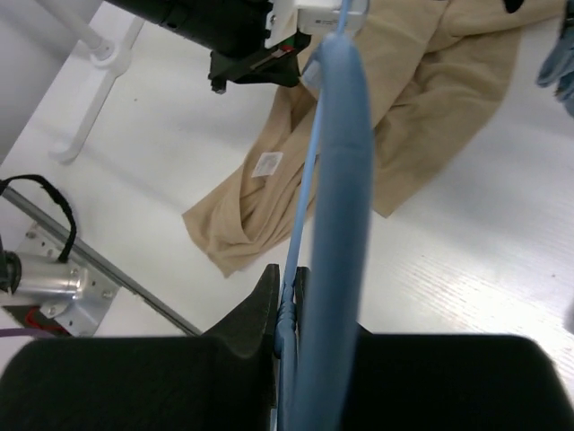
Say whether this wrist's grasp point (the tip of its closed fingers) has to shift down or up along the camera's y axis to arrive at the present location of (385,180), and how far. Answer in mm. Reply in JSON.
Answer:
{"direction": "up", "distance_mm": 66}

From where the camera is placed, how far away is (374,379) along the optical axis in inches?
1.43

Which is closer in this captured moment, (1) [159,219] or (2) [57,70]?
(1) [159,219]

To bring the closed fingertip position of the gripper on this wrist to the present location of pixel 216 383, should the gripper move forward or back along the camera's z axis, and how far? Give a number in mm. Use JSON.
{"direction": "back", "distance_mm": 106}

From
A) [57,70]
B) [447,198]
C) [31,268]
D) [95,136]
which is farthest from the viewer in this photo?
[57,70]

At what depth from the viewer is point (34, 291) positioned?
43.9 cm

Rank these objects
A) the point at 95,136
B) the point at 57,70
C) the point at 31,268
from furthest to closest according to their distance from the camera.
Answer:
the point at 57,70
the point at 95,136
the point at 31,268

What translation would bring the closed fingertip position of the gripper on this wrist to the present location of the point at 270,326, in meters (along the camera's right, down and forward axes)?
(-0.003, 0.006, -0.059)

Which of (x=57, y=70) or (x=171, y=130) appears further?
(x=57, y=70)

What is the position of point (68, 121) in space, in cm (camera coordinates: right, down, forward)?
(-35.7, -15.6, 55.5)

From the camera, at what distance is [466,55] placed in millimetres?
398

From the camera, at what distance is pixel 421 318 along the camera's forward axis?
0.355 meters

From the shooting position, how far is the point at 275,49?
24.4 cm

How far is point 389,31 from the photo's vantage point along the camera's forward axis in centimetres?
37.6

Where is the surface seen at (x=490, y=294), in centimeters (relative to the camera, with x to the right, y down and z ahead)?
(19.2, 7.2, 34.2)

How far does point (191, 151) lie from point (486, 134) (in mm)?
366

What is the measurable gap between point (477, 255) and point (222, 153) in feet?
1.078

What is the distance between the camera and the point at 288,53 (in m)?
0.257

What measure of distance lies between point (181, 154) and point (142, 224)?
0.111m

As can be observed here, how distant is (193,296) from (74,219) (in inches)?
9.44

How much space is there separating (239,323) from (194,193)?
0.407 m

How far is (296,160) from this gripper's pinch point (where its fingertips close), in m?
0.255

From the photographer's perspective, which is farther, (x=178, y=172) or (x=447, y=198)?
(x=178, y=172)

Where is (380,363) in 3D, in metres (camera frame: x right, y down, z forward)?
(0.008, 0.014, 0.034)

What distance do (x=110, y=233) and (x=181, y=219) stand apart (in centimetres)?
11.6

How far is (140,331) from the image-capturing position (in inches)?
17.26

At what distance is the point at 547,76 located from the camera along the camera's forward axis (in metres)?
0.180
